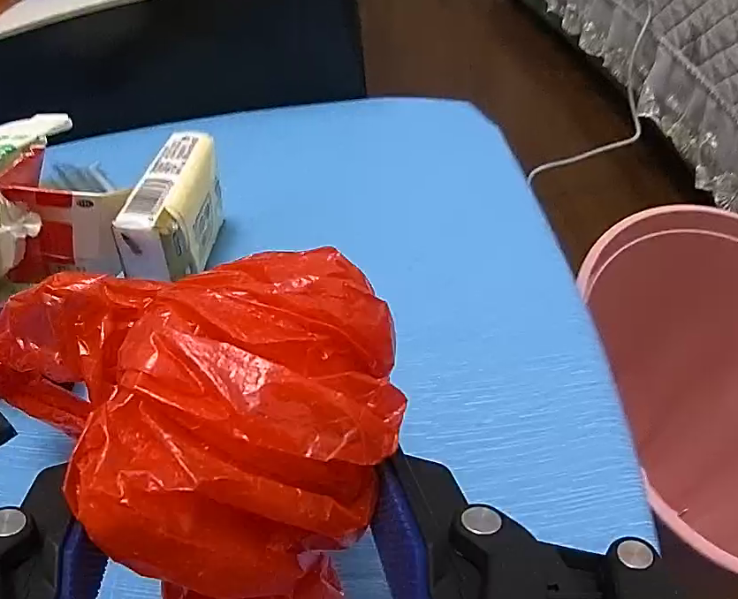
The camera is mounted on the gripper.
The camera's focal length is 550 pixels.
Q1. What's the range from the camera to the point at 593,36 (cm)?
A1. roughly 93.0 centimetres

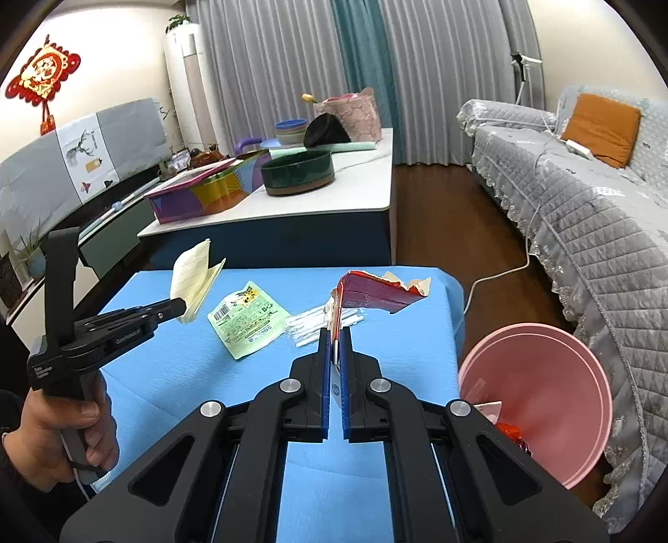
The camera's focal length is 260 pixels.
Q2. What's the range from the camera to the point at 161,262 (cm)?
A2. roughly 52.5 centimetres

